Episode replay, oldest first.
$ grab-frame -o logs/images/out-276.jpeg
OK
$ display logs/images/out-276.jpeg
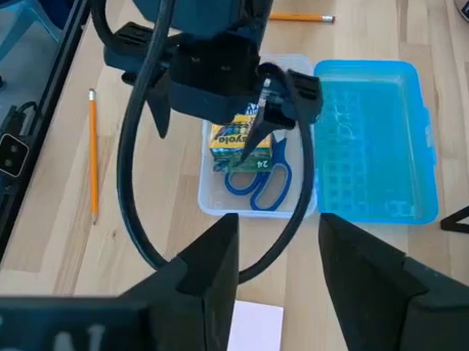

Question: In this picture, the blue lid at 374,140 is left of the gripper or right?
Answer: Right, no doubt.

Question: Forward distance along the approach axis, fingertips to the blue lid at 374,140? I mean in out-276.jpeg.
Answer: 12.7 inches forward.

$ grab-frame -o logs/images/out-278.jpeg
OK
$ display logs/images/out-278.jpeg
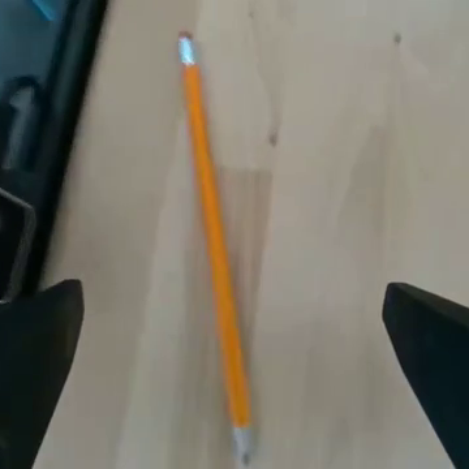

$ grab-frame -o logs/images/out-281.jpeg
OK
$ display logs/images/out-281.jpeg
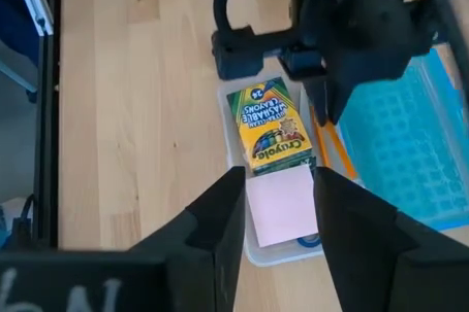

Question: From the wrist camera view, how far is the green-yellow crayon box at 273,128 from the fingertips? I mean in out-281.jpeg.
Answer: 10.8 inches away.

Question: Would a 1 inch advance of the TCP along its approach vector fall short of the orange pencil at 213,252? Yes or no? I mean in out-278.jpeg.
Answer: Yes

